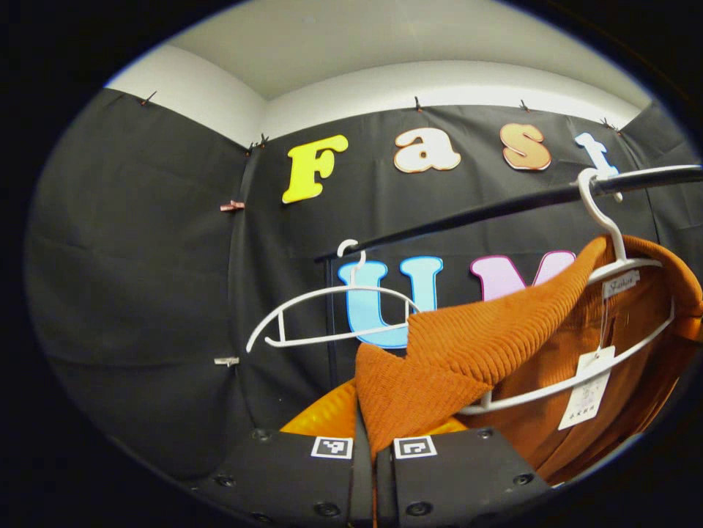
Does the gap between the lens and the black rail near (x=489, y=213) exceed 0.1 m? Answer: Yes
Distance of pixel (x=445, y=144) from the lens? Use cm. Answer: Maybe 71.2 cm.
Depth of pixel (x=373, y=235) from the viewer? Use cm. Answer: Roughly 76.4 cm from the viewpoint.
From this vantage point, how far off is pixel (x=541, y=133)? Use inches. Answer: About 21.4 in from the camera.
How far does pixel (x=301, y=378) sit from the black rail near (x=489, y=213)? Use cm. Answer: Looks like 87.1 cm.
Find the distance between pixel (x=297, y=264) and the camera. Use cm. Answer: Close to 85.9 cm.
